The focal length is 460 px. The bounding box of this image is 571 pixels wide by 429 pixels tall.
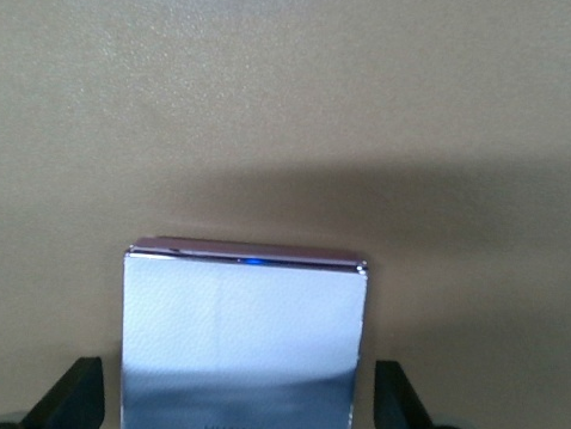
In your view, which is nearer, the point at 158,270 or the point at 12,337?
the point at 158,270

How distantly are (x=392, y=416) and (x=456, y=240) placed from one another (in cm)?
5.8

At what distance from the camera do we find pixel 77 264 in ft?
0.513

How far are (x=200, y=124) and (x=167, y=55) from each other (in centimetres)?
2.4

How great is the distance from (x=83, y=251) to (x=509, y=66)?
0.150 meters

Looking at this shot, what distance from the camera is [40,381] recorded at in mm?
165

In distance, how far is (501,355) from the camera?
0.156m

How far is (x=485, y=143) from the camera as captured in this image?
14.5cm

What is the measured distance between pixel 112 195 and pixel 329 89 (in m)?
0.079

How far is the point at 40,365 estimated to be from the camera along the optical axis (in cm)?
16.3

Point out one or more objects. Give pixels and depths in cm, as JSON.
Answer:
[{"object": "phone", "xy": [241, 363], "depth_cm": 14.3}]

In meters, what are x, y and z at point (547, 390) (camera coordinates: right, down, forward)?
(0.088, 0.059, 0.158)

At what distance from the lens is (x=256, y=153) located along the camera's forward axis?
148 millimetres

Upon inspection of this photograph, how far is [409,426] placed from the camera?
0.116m

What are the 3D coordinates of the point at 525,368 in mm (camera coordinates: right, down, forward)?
(80, 52, 157)

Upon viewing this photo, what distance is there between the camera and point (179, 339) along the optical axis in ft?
0.466
